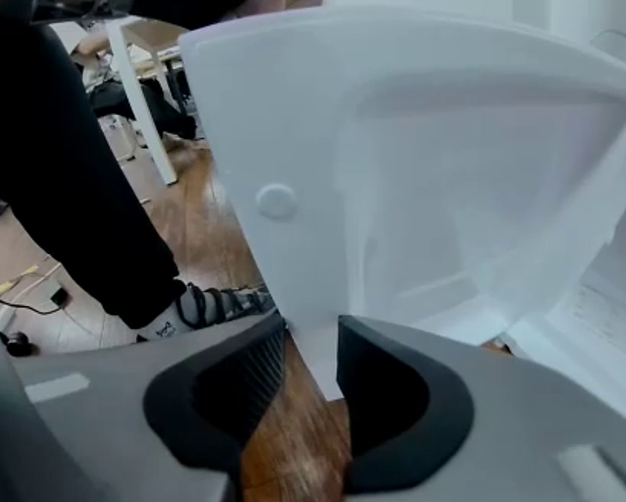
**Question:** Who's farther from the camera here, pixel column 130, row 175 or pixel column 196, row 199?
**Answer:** pixel column 130, row 175

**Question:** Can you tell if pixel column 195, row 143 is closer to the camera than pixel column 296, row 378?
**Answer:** no

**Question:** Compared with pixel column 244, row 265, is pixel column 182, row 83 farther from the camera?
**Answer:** yes

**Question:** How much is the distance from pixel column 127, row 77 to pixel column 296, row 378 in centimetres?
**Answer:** 108

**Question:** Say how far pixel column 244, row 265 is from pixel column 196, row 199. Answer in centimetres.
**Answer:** 40

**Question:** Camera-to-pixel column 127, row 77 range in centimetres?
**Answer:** 57

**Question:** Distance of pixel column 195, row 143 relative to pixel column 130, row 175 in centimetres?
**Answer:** 41

